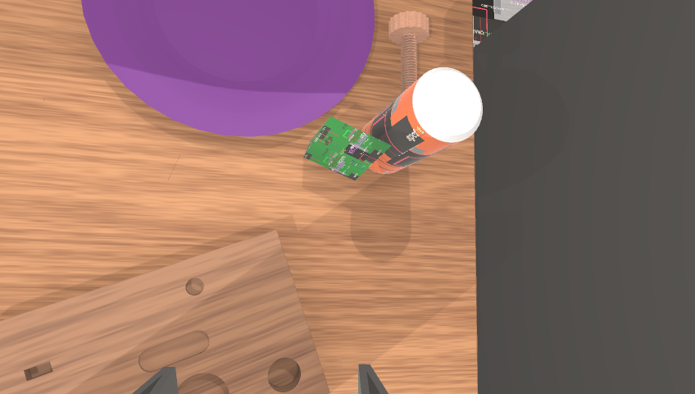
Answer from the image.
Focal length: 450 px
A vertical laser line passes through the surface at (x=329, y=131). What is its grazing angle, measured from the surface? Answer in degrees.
12°
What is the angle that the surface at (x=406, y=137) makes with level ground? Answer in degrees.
90°
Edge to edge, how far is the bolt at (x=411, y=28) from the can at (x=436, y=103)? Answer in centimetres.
0.6 cm
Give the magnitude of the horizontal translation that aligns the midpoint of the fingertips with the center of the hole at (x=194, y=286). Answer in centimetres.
2.9 cm
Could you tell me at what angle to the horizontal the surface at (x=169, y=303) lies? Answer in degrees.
0°
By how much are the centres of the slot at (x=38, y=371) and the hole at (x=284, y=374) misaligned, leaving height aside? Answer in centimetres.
16.7 cm
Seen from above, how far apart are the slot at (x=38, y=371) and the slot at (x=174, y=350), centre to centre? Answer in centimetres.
8.6 cm
